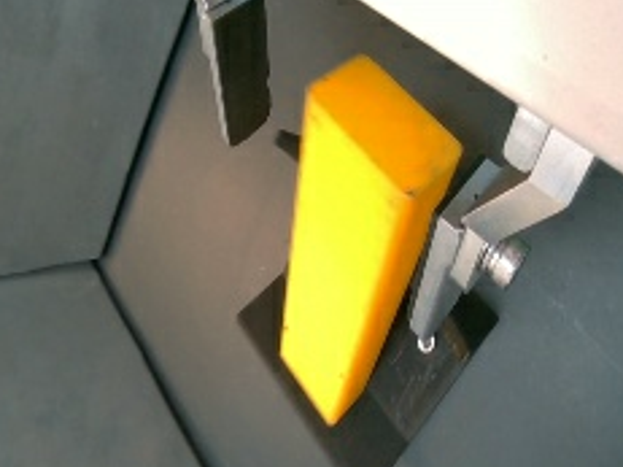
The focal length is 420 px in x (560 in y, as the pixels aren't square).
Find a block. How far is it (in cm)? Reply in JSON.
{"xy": [362, 225], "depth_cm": 15.2}
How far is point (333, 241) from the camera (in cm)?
17.1
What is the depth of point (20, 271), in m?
0.41
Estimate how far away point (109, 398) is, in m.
0.37
